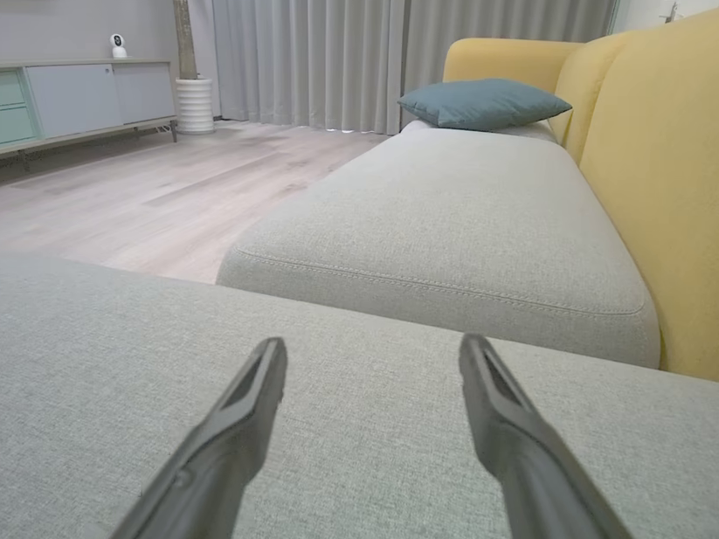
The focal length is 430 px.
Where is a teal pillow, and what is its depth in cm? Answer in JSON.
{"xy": [492, 104], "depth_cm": 141.7}
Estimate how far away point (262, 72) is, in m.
3.552
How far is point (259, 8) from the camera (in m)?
3.322
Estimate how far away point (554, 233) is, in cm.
57.1
